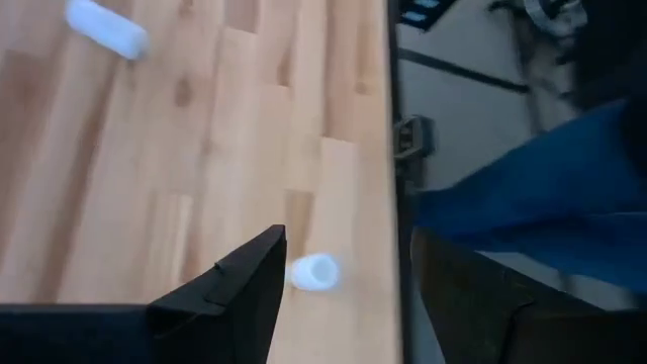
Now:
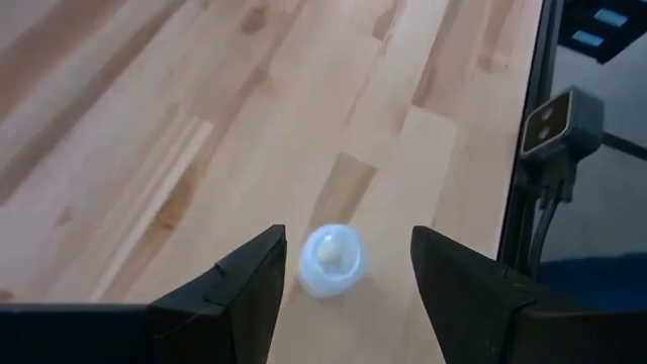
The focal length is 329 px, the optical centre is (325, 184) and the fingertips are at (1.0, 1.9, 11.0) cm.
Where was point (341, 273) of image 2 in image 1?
[324, 274]
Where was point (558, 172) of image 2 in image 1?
[416, 163]
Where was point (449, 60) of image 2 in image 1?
[337, 91]
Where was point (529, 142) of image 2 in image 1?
[397, 148]
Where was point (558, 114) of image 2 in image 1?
[411, 133]
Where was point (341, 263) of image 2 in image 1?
[323, 268]
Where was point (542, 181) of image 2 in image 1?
[409, 169]
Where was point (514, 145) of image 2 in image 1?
[388, 146]
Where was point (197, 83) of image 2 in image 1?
[162, 165]
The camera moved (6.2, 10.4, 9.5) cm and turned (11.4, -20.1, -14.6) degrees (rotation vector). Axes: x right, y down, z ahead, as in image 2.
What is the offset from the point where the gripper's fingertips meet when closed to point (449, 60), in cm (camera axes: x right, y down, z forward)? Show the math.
Same point in image 1: (337, 91)
Lens distortion: small
With the camera's turn undone = (337, 91) rotated by (-11.4, 20.1, 14.6) degrees = (472, 175)
Parallax in y = 175 - 60 = 115 px
Pixels from centre = 175 - 184 = -9 px
Depth = (focal length * move down - pixels from centre * move ahead) / parallax = (329 * 10.4 - (-9) * 9.5) / 115 = (3421.6 - (-85.5)) / 115 = 3507.1 / 115 = 30.5 cm
Right of the camera ≈ 11.6 cm
Down from the camera ≈ -11.7 cm
From the fingertips = (right, down, depth) - fingertips = (11.6, -11.7, 30.5) - (1.0, 1.9, 11.0) = (10.6, -13.6, 19.5) cm
Would closing now pinch that exact spot? no
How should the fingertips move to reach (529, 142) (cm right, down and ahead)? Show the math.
Same point in image 1: (397, 148)
Lens distortion: small
With the camera's turn undone = (397, 148) rotated by (-11.4, 20.1, 14.6) degrees = (533, 252)
Parallax in y = 252 - 142 = 110 px
Pixels from centre = 252 - 184 = 68 px
Depth = (focal length * move down - pixels from centre * move ahead) / parallax = (329 * 10.4 - 68 * 9.5) / 110 = (3421.6 - 646) / 110 = 2775.6 / 110 = 25.2 cm
Right of the camera ≈ 15.8 cm
Down from the camera ≈ -3.3 cm
From the fingertips = (right, down, depth) - fingertips = (15.8, -3.3, 25.2) - (1.0, 1.9, 11.0) = (14.8, -5.2, 14.2) cm
Would closing now pinch that exact spot? no
